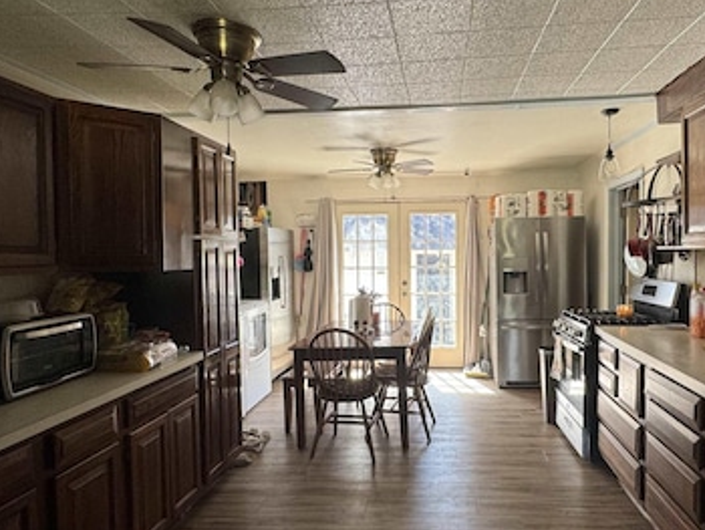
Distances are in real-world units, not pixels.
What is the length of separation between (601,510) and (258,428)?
2540 millimetres

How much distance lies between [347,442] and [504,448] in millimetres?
1121

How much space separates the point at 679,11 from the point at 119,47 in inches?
92.3

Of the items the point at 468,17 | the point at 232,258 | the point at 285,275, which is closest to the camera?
the point at 468,17

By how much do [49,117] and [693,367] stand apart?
2.96 meters

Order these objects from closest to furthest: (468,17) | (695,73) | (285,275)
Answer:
(468,17), (695,73), (285,275)

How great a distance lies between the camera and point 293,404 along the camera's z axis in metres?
4.50

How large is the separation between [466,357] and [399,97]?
3.73m

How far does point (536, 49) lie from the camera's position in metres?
2.25

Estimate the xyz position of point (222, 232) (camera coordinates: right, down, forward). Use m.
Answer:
(-0.74, -0.19, 3.13)

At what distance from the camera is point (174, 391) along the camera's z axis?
257 cm

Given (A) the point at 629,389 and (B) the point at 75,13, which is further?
(A) the point at 629,389

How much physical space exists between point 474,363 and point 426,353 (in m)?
1.99

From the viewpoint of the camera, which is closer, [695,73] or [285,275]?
[695,73]

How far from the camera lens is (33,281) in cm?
267

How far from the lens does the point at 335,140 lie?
4.25m

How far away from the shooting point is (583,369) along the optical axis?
3.12 metres

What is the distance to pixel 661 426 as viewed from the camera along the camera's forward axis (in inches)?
82.5

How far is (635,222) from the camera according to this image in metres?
3.98

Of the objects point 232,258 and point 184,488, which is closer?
point 184,488

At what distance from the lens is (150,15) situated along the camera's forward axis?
2.09 meters

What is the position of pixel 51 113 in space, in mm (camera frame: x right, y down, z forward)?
(-1306, -666, 2441)

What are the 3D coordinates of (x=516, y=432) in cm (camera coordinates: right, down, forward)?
(126, 126, 373)
